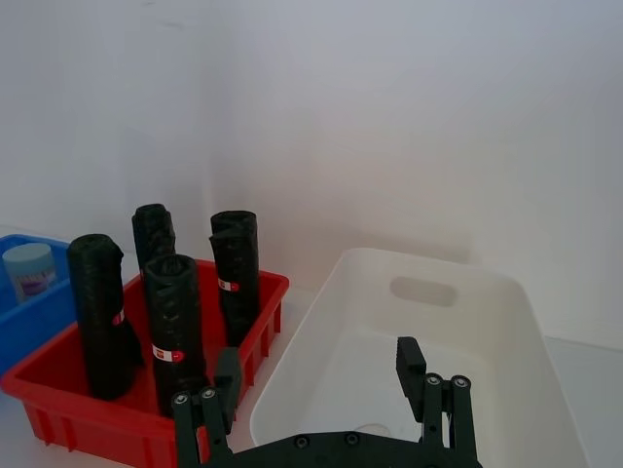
Q: Depth to the pale-capped tub at (30, 269), please. (Unit: inches) A rough figure will do.
A: 18 inches
Q: Find the depth of pixel (326, 364). (Unit: inches) A rough figure will do.
A: 17 inches
Q: Where along the depth axis is pixel (468, 149), counting from the camera? (Unit: inches) A rough figure will do.
A: 17 inches
Q: which is nearer, pixel (599, 403) or pixel (77, 185)
A: Pixel (599, 403)
Q: What's the depth of pixel (34, 162) in this frame? (Unit: inches) A rough figure will do.
A: 25 inches
